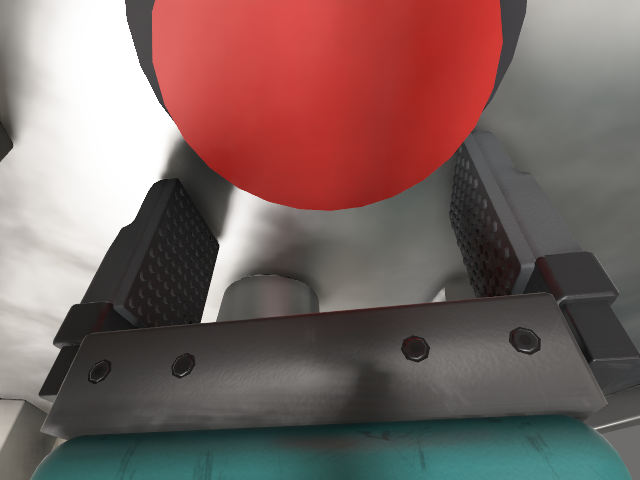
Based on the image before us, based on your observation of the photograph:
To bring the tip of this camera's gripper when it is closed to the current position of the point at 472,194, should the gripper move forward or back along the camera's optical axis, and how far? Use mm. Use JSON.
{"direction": "back", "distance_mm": 29}

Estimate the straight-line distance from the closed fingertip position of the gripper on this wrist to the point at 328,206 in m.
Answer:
0.030

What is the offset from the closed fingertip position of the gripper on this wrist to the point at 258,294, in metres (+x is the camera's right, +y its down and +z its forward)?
(-0.028, 0.040, 0.030)

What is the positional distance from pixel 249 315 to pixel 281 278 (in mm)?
24

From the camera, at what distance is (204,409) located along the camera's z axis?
0.061m

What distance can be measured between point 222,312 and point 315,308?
0.044m

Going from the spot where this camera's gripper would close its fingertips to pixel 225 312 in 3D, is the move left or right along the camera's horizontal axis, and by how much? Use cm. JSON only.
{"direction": "left", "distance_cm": 4.4}

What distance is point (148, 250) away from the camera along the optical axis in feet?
0.335

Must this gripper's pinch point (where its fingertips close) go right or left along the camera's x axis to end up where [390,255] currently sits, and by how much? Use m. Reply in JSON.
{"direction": "right", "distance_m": 0.031}

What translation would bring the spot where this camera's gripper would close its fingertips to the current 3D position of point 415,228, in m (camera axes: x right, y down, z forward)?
(0.039, 0.011, 0.014)

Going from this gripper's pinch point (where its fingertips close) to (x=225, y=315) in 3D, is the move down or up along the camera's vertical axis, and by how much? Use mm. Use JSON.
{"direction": "down", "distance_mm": 50}

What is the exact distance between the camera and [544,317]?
0.198 feet

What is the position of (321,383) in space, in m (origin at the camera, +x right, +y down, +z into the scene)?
(0.000, 0.024, 0.060)

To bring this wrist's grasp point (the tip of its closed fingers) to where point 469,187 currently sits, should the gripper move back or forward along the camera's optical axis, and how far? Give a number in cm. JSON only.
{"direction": "back", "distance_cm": 2.5}

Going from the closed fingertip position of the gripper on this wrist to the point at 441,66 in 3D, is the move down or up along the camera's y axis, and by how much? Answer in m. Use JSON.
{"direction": "up", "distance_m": 0.019}

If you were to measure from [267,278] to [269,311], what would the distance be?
0.059 feet

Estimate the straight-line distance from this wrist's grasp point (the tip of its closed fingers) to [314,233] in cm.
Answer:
2.1

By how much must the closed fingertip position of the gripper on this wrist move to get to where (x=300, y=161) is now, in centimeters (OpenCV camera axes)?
(-0.5, -0.4, -4.2)

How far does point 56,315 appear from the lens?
204 mm

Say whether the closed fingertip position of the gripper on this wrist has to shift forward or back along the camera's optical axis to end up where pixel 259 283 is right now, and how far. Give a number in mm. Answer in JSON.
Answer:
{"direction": "forward", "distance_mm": 35}
